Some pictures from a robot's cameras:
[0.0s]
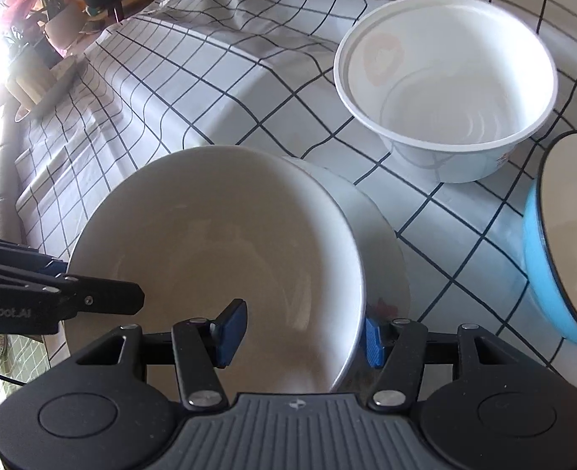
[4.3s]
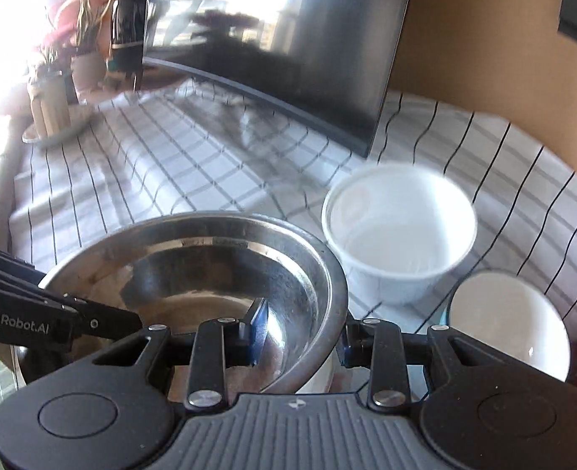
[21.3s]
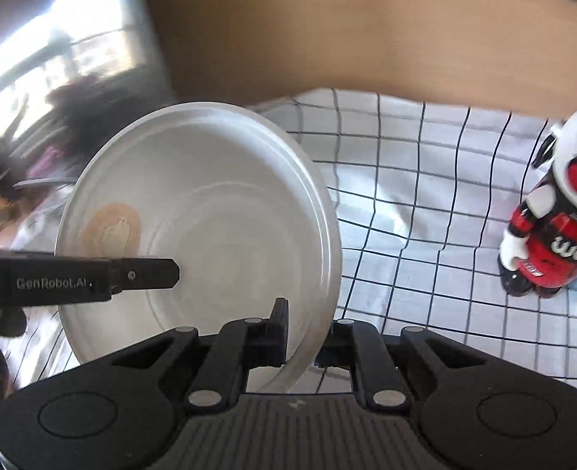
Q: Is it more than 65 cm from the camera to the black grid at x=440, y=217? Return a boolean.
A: false
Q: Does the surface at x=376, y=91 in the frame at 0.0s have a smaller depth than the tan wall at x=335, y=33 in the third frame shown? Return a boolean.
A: true
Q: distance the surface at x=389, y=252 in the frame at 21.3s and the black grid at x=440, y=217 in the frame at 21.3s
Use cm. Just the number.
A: 7
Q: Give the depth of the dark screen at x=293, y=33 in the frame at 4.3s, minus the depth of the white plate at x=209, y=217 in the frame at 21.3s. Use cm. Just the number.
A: 20
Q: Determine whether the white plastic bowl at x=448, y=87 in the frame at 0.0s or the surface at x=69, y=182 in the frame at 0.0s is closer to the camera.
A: white plastic bowl at x=448, y=87 in the frame at 0.0s
